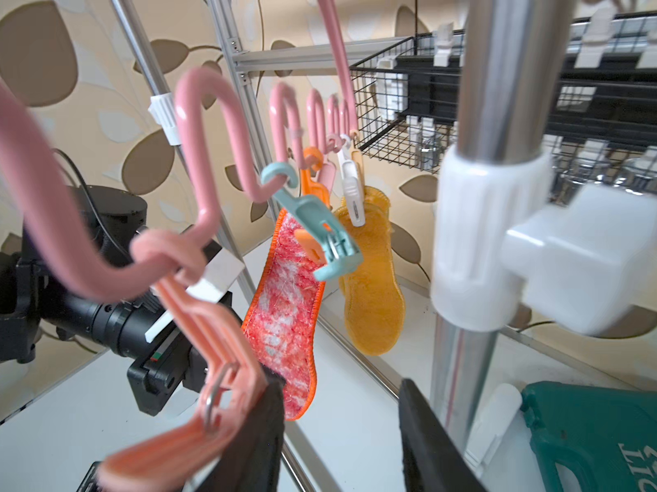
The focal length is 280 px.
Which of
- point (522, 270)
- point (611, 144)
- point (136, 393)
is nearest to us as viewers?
point (522, 270)

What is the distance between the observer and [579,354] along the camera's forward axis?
411 millimetres

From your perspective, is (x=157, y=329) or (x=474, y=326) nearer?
(x=474, y=326)

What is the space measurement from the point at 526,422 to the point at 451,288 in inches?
15.92

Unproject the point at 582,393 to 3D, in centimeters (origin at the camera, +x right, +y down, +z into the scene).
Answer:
(31.6, 17.2, 33.5)

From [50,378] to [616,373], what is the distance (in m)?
1.033

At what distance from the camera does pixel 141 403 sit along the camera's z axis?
0.218m

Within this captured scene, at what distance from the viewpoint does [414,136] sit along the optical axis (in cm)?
27.3

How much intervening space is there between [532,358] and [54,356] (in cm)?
92.2

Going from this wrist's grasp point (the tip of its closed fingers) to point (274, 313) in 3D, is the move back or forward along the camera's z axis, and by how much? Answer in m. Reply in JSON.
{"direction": "forward", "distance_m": 0.132}

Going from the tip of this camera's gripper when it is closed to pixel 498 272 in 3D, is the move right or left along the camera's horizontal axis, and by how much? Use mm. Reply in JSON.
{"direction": "right", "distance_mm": 40}

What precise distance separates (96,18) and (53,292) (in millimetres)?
508

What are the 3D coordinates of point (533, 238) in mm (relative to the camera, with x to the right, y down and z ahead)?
(45, -2, 59)

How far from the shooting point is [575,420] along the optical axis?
318 millimetres

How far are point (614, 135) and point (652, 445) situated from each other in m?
0.335

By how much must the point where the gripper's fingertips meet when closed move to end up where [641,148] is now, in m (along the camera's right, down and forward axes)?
(0.194, -0.107, 0.070)

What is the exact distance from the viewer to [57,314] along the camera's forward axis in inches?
9.03

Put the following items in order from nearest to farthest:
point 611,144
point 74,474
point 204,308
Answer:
point 204,308, point 611,144, point 74,474

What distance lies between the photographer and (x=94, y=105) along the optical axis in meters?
0.518

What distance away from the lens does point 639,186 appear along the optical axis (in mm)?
175

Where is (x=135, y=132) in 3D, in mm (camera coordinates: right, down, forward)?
(-393, -217, 573)

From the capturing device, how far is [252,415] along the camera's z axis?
80 millimetres

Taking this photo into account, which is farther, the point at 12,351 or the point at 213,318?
the point at 12,351

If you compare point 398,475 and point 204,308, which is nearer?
point 204,308

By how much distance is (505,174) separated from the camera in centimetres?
5.9

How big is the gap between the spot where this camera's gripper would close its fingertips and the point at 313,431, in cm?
38.2

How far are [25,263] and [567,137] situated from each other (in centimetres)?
40.3
